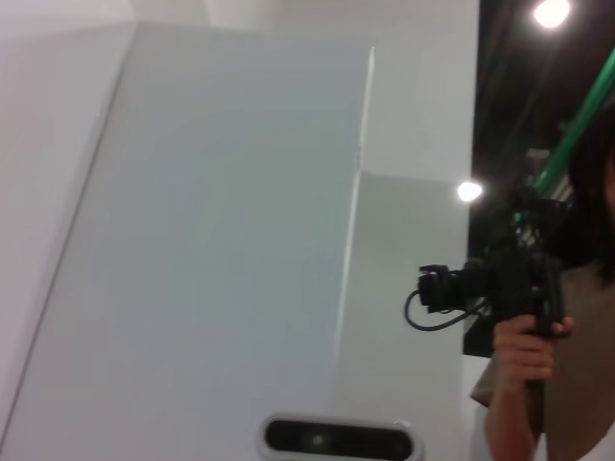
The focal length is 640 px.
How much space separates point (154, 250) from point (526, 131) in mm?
4114

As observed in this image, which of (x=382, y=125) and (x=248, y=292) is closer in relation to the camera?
(x=248, y=292)

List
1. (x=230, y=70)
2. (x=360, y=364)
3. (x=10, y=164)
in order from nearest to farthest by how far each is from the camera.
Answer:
(x=10, y=164)
(x=230, y=70)
(x=360, y=364)

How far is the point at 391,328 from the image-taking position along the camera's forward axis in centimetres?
185.9

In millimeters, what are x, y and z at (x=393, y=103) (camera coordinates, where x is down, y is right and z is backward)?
(-432, 290, -2196)

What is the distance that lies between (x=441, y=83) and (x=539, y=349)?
1.575 meters

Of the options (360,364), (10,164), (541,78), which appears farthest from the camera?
(541,78)

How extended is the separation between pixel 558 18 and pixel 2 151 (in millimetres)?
3238

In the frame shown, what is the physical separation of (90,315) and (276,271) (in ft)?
0.837

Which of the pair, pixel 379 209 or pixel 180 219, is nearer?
pixel 180 219

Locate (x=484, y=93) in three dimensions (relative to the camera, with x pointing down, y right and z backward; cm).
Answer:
(-90.7, 116.7, -432.3)

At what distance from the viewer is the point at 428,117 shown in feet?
7.106

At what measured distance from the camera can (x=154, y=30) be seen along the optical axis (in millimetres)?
1067

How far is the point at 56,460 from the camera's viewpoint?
2.578ft

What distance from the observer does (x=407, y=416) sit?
1756 mm

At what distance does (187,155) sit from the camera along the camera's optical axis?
0.966 meters

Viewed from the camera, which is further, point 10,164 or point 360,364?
point 360,364

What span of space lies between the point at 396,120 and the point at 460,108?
8.64 inches

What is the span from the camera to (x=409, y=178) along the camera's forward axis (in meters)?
2.067

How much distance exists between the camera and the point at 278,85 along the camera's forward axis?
3.366 ft

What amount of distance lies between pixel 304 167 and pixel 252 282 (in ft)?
0.647

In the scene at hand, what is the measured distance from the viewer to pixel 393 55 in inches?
89.92

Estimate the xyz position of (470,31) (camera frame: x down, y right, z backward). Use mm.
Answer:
(-706, 575, -2317)
